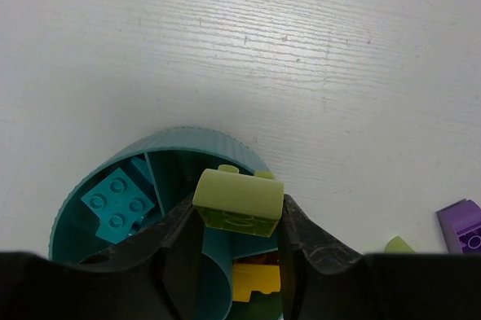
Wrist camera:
Would swinging the camera right bring the teal bowl @ <80, 203> closer to the middle of the image? -> No.
Which of the cyan brick @ <120, 201> or the yellow brick @ <254, 278> has the larger y coordinate if y increases upward in the image? -> The cyan brick.
If a line-scan sensor read this frame column by column starting from the right edge, which would it capture first, the cyan brick @ <120, 201> or the lime brick @ <239, 201>? -> The lime brick.
To hide the cyan brick @ <120, 201>, which half of the photo should you cover, the right or left? -> Left.
A gripper starting at the camera moves straight at a fixed speed. Which of the yellow brick @ <254, 278> or the lime brick @ <239, 201> takes less time to reach? -> The lime brick.
